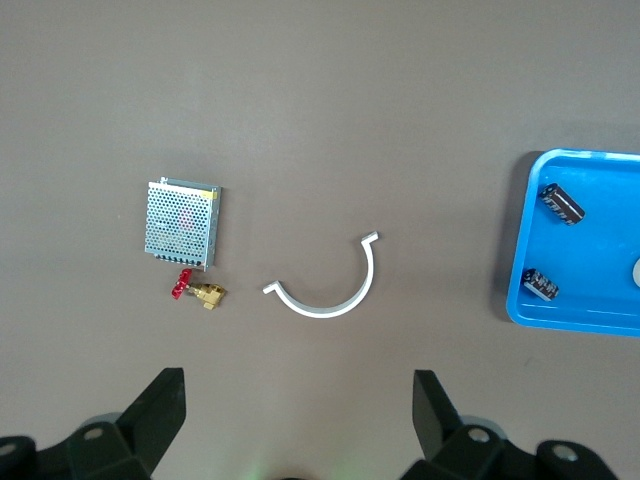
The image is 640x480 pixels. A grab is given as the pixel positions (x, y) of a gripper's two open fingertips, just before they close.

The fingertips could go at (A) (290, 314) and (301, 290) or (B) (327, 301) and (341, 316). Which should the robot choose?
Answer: B

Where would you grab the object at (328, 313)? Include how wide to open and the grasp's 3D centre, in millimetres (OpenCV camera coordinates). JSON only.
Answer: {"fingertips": [[330, 294], [376, 300]], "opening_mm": 73, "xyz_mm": [48, 85, 620]}

